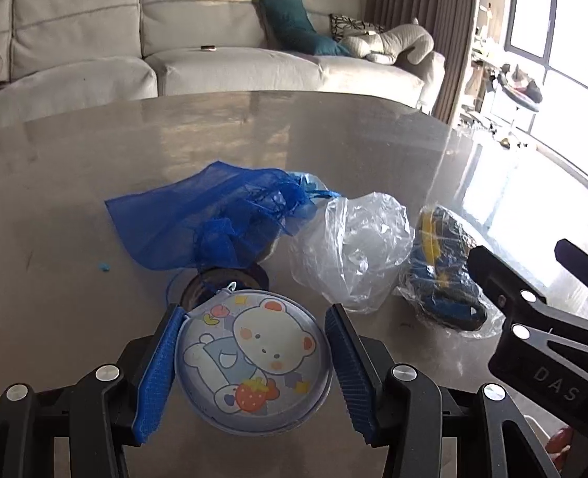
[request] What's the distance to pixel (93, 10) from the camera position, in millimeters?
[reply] 1091
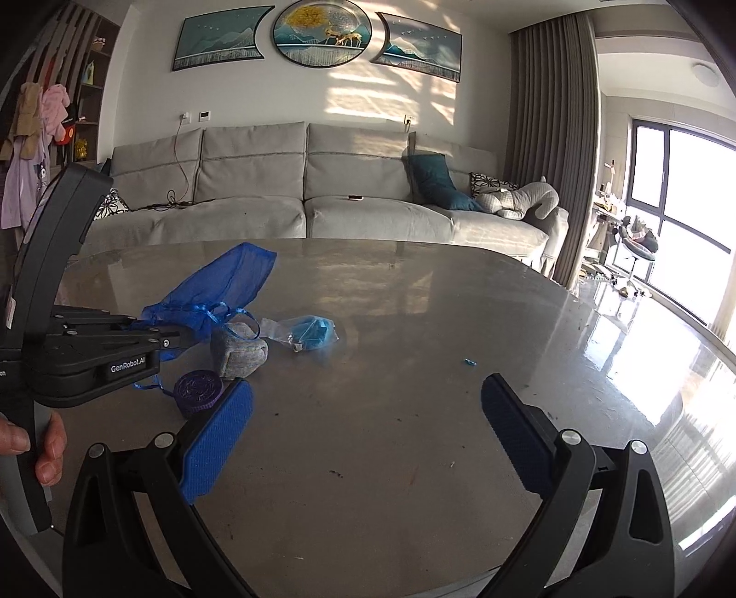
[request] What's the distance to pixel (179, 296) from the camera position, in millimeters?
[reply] 180
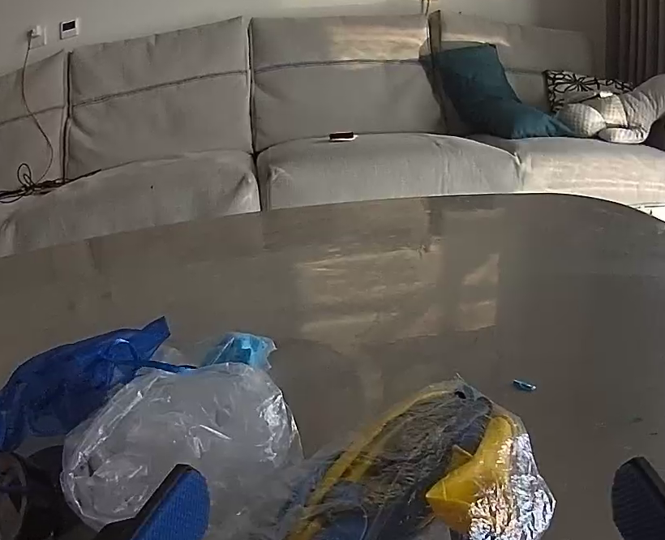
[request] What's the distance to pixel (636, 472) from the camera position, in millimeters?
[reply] 83
